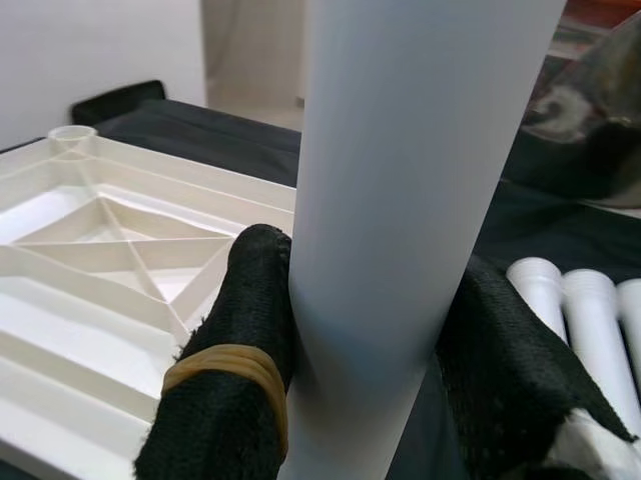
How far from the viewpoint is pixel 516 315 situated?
0.06 metres

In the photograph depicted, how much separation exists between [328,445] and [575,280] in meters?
0.35

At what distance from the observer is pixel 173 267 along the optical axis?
0.36 meters

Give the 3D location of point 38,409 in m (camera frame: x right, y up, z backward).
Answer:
(-0.180, -0.108, -0.247)

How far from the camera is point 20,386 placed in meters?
0.26

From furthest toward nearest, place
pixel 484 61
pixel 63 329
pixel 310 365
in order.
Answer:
pixel 63 329
pixel 310 365
pixel 484 61

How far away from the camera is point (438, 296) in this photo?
0.07 metres

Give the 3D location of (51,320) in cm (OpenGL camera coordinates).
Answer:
(-20.9, -6.3, -30.0)

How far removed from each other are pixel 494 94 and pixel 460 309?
0.04 metres

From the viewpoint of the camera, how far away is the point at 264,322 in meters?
0.06

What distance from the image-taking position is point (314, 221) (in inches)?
2.49

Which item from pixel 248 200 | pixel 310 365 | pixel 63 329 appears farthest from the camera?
pixel 248 200

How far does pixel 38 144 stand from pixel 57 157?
24 millimetres

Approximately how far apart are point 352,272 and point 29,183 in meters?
0.51

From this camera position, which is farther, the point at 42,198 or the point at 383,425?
the point at 42,198

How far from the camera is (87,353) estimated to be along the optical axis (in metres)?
0.28

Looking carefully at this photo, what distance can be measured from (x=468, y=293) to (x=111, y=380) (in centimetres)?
27.2

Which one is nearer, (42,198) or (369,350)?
(369,350)

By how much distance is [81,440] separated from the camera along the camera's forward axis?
23.4 cm

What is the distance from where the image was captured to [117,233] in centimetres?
38.3

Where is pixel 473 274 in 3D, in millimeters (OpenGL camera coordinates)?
(26, -7, -73)

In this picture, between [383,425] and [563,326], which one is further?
[563,326]
